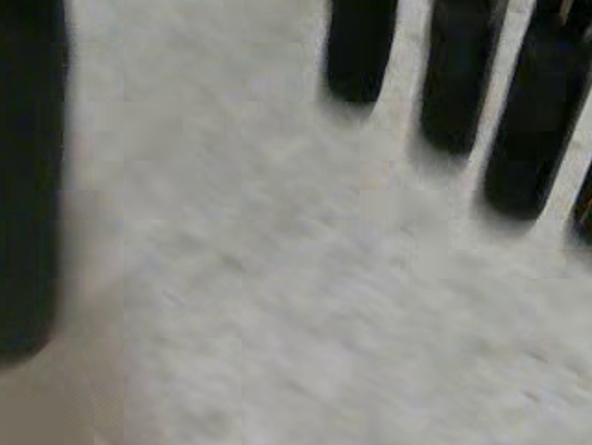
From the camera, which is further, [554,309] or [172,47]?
[172,47]

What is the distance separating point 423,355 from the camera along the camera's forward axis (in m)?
0.511

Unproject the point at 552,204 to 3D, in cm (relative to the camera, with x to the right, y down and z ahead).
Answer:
(18.1, -1.3, 50.3)

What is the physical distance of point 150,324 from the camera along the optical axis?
573mm

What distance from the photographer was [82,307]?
59.2cm

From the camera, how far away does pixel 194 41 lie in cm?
59.4

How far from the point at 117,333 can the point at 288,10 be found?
283 millimetres

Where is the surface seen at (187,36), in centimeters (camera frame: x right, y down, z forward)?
(-8.4, -14.5, 59.7)

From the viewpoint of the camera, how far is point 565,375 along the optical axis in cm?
48.2

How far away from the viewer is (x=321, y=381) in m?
0.529

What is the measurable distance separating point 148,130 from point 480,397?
32.9cm

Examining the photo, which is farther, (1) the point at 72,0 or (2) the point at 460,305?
(1) the point at 72,0

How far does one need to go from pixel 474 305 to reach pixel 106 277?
29.0cm

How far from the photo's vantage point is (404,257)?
52.5cm

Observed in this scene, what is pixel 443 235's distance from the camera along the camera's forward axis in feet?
1.705

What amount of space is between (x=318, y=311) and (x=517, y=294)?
0.475ft

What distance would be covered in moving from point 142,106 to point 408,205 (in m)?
0.228

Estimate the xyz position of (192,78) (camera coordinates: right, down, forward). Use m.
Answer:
(-0.079, -0.111, 0.591)

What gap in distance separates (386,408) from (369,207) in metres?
0.147

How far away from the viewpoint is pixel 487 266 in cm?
50.8

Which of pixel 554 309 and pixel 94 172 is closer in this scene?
pixel 554 309
